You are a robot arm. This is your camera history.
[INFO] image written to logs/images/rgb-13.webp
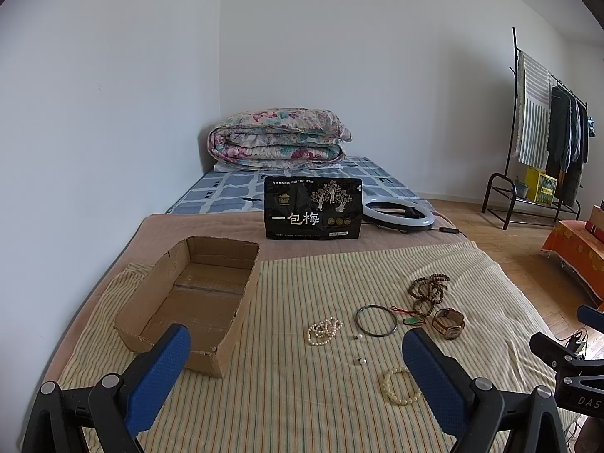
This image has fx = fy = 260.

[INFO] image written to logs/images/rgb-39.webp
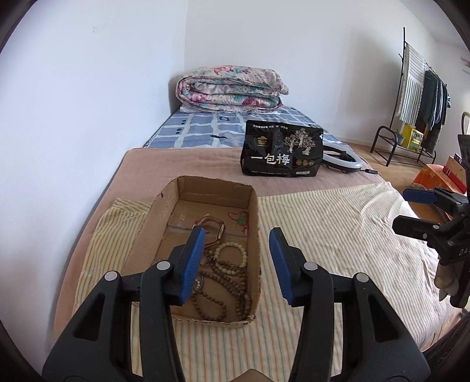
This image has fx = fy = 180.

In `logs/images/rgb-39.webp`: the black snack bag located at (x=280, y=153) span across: 14.7 centimeters
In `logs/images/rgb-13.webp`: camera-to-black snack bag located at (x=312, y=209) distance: 60.3 centimeters
